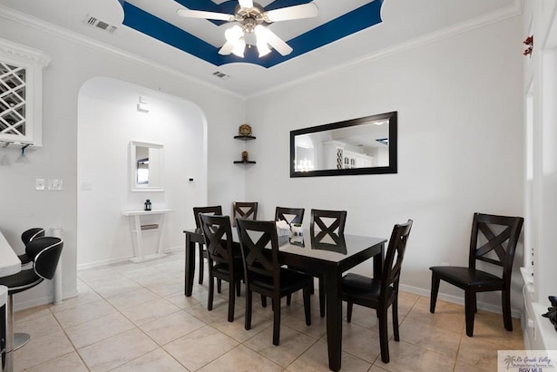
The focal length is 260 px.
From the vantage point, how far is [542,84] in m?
1.57

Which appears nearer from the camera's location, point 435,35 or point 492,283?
point 492,283

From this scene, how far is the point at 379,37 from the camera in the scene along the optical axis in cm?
297

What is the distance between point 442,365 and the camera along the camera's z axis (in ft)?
5.81

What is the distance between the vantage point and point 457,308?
2.63 metres

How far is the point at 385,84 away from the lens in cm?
325

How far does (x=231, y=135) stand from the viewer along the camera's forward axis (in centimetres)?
468

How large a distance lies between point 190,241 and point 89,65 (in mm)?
2326

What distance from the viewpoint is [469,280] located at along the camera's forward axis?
7.15 ft

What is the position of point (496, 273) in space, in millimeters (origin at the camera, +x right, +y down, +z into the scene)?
(2109, 847, 2569)

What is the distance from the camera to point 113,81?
131 inches

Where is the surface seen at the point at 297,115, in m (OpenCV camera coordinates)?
(0.29, -1.10, 4.14)

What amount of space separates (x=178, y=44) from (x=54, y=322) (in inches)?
125

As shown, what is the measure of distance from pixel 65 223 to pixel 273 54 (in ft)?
10.6

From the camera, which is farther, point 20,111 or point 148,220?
point 148,220

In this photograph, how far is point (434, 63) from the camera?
2.92 m

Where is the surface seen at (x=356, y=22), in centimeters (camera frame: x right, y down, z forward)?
(84, -177, 287)

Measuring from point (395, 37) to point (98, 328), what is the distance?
13.5 ft

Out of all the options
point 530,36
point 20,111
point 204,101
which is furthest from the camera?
point 204,101

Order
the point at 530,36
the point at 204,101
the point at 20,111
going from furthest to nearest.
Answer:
the point at 204,101 > the point at 20,111 > the point at 530,36

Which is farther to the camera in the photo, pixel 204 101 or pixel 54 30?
pixel 204 101

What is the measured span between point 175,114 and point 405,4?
13.5 feet

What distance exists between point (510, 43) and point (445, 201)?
1.59 metres
